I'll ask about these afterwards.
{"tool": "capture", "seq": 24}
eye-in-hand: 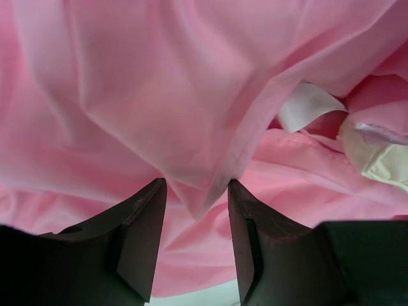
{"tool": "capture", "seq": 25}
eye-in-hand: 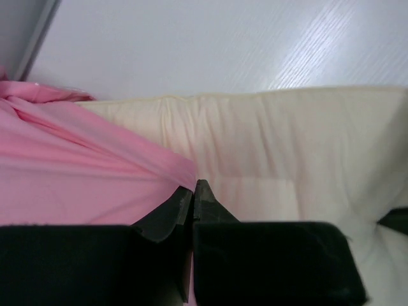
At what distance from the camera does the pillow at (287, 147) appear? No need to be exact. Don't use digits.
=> Twenty-five centimetres
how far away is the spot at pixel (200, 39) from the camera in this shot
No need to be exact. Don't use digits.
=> Twenty-eight centimetres
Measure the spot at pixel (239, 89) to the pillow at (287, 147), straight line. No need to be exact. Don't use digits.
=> Nine centimetres
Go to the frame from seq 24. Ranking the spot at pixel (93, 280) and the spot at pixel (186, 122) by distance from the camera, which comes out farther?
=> The spot at pixel (186, 122)
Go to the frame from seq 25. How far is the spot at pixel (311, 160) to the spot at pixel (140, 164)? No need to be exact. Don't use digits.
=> Sixteen centimetres
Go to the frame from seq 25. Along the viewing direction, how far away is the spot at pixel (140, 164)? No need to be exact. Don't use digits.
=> Twenty-three centimetres
